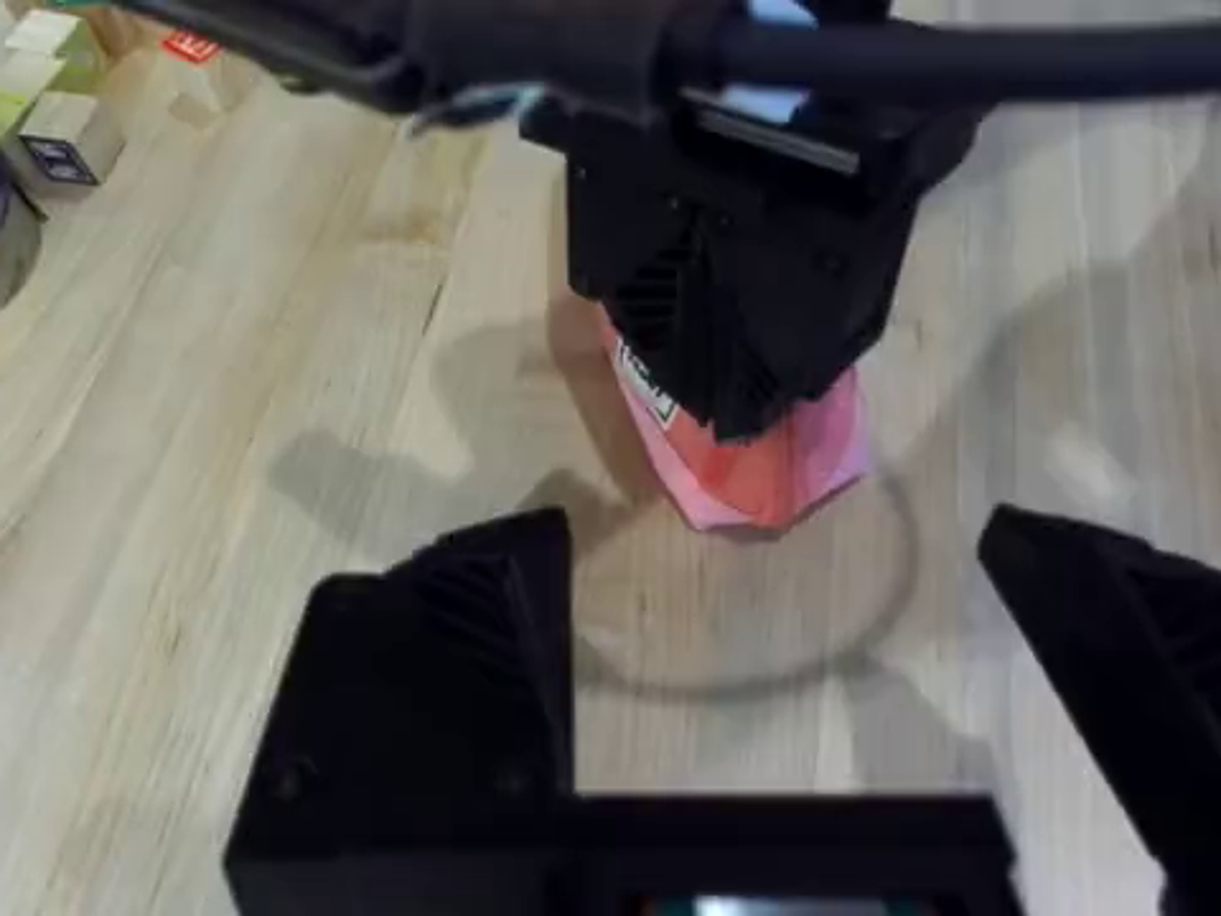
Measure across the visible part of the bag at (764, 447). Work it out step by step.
Actual size ≈ 9.0 cm
Edges: (634, 425), (867, 465)
Apparent size = sqrt((867 - 634)^2 + (465 - 425)^2) = 236 px
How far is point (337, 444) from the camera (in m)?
0.38
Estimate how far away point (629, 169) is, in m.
0.23
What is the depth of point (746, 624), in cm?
34.0
